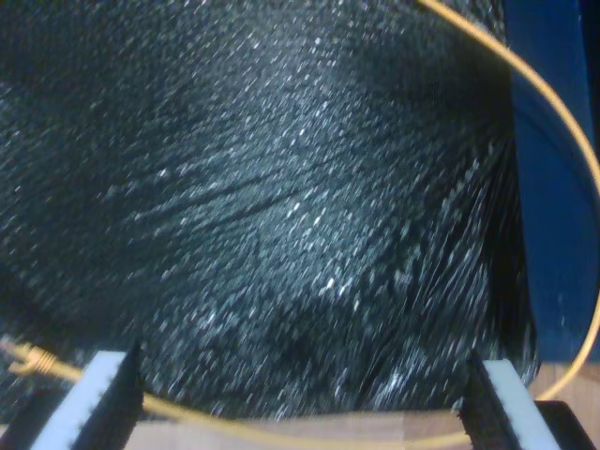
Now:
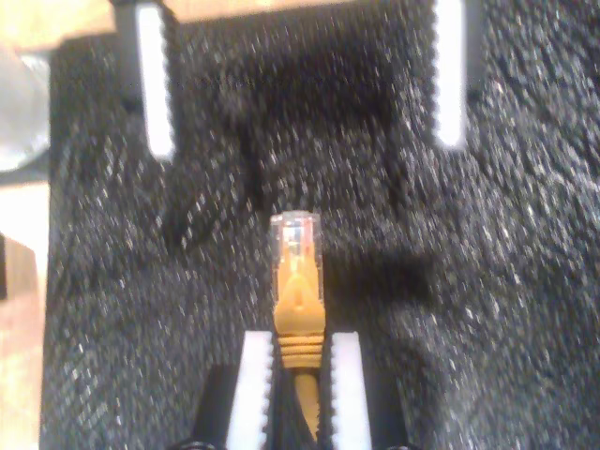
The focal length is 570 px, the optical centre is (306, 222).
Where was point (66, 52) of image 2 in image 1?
out of view
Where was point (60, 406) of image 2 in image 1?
out of view
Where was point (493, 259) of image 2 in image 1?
out of view
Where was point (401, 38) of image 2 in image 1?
out of view
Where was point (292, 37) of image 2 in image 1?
out of view
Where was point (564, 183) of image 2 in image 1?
out of view
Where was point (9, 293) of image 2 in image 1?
out of view
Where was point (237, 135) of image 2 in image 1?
out of view
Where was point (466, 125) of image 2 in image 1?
out of view
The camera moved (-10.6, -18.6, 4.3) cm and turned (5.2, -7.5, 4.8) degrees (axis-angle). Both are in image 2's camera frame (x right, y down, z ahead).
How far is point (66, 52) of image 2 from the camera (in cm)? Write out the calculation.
Match in image 1: out of view, so can't triangulate
Estimated depth ≈ 50.9 cm
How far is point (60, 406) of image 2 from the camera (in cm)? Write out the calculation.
Match in image 1: out of view, so can't triangulate
Estimated depth ≈ 43.4 cm
